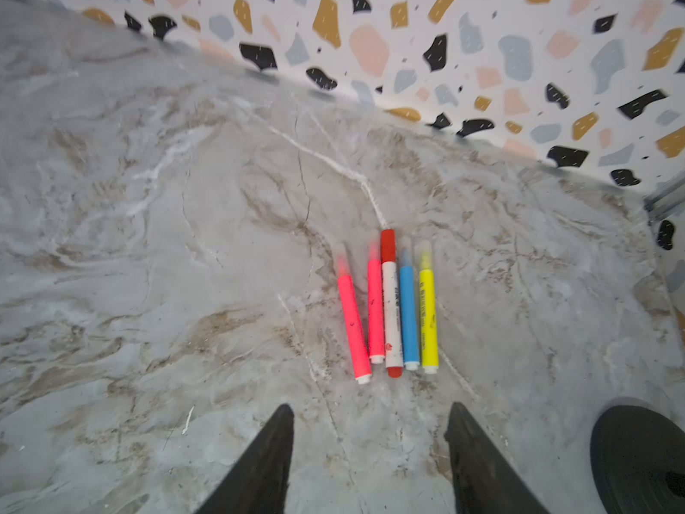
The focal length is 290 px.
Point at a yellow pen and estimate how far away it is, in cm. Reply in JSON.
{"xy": [424, 247], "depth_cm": 33.0}
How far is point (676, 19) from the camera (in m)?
0.30
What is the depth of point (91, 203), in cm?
30.1
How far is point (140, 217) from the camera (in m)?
0.30
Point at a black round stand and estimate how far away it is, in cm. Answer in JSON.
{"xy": [651, 469], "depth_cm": 25.7}
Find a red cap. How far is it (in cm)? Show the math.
Position in the image: (387, 236)
Edge pixels: (388, 229), (388, 261)
Apparent size = 261 - 229 = 32 px
Real size: about 3.4 cm
Distance from the camera = focal length * real size / apparent size = 290 * 3.4 / 32 = 30.8 cm
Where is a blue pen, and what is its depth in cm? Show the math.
Position in the image: (407, 274)
Edge pixels: (403, 237), (412, 370)
Apparent size = sqrt((412 - 403)^2 + (370 - 237)^2) = 133 px
Real size: about 13.6 cm
Distance from the camera = focal length * real size / apparent size = 290 * 13.6 / 133 = 29.7 cm
